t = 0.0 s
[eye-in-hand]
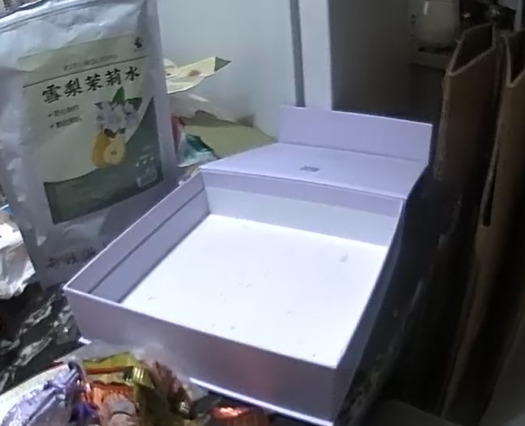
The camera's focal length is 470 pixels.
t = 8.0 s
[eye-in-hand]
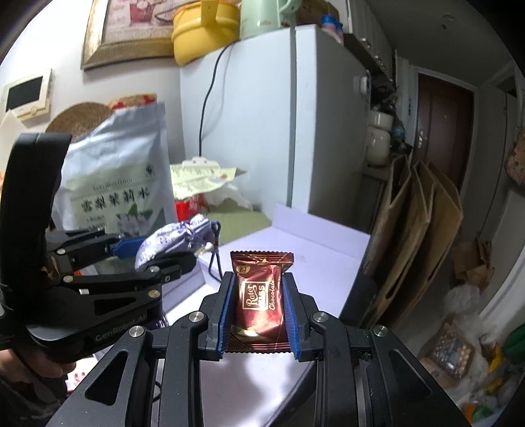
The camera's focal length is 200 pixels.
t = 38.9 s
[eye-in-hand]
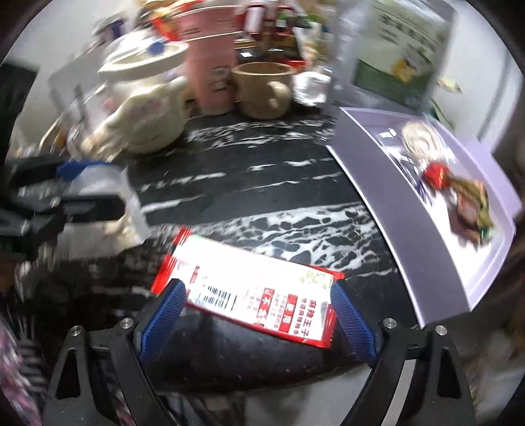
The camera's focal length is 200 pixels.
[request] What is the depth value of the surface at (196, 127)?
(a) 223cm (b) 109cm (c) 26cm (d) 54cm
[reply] c
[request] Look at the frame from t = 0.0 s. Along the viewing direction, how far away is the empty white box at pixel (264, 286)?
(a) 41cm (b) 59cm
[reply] a
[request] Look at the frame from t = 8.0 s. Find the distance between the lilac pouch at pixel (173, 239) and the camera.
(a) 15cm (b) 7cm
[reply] a
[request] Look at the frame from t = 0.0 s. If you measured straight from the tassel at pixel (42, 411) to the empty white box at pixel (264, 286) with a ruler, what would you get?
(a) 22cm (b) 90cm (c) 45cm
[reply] a
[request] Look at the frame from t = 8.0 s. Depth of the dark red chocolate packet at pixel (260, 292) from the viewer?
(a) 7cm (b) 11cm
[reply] b
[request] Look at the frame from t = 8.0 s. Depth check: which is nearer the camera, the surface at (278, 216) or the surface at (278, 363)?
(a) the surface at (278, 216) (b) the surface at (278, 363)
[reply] b
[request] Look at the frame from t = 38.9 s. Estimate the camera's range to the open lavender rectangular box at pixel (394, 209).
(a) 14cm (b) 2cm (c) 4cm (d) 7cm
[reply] a
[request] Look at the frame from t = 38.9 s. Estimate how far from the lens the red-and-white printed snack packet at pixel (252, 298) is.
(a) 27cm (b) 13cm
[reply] b
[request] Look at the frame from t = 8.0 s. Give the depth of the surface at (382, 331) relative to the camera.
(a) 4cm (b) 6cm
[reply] b
